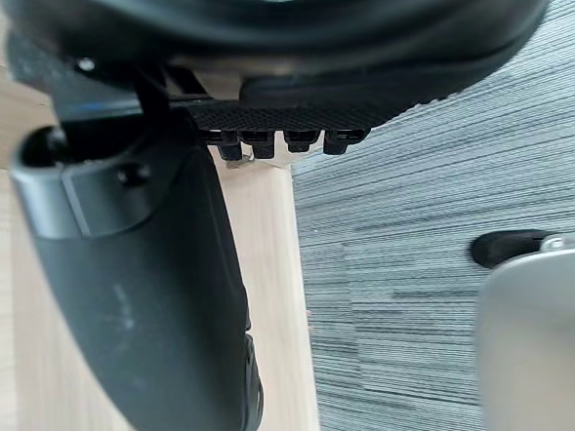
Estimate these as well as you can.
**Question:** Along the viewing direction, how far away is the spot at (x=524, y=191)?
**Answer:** 486mm

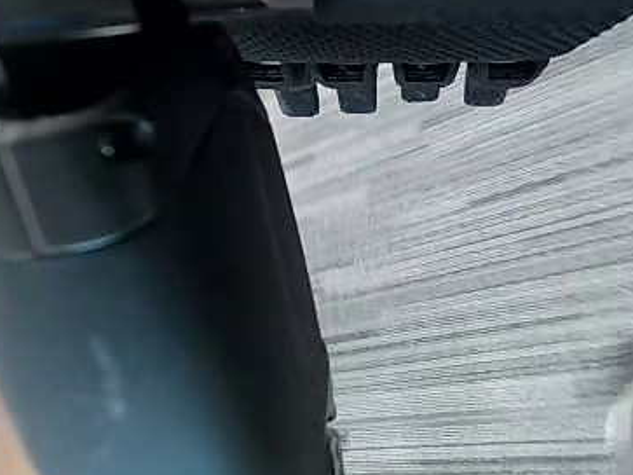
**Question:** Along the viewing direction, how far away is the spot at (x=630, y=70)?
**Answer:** 518mm

